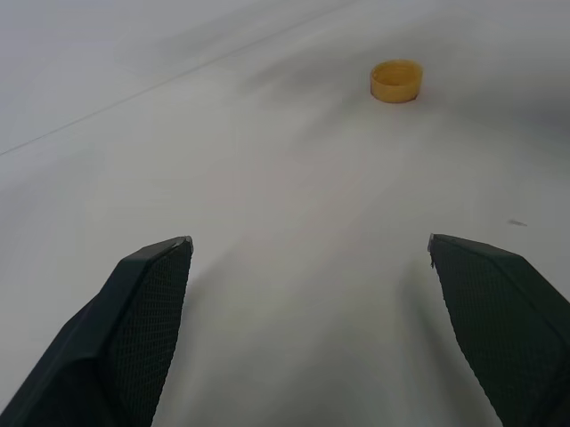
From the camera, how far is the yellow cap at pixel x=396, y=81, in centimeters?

21.0cm

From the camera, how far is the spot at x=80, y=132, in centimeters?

20.9cm

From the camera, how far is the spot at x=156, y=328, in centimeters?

7.4cm

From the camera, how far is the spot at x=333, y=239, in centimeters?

13.8cm

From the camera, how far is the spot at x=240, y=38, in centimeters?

28.8cm

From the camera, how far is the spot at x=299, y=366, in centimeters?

10.5cm

